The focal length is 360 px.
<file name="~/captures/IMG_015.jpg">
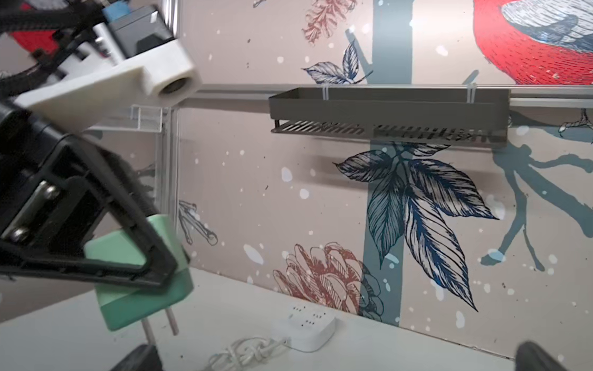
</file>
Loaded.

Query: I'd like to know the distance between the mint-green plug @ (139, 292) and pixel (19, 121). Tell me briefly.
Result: Roughly 3.6 in in a straight line.
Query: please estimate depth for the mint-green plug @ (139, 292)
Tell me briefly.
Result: Estimated at 7.7 in.
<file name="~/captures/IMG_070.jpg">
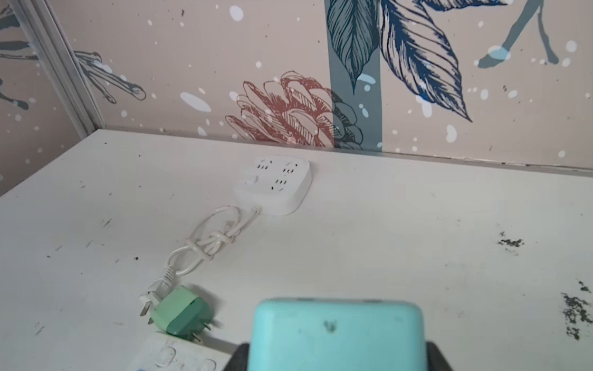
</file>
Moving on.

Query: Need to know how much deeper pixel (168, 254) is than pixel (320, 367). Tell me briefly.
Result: That's about 15.9 in.
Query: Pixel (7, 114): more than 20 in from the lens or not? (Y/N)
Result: Y
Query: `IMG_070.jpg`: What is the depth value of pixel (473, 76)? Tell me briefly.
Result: Roughly 19.2 in from the viewpoint.
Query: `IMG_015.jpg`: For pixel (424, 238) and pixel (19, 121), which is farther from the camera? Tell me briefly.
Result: Pixel (424, 238) is further.
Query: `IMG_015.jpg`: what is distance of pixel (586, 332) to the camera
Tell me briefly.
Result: I'd say 21.7 in.
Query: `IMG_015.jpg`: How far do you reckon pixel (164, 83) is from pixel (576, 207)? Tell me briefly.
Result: Around 25.2 in, point to point.
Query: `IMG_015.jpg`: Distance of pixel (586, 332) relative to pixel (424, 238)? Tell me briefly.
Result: Around 11.4 in, point to point.
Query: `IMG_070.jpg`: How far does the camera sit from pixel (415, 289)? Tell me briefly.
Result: About 14.9 in from the camera.
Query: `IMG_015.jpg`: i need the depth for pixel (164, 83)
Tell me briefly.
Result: Roughly 8.4 in.
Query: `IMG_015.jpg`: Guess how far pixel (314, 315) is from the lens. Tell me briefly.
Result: About 25.4 in.
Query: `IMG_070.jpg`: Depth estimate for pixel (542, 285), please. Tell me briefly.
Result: That's 14.0 in.
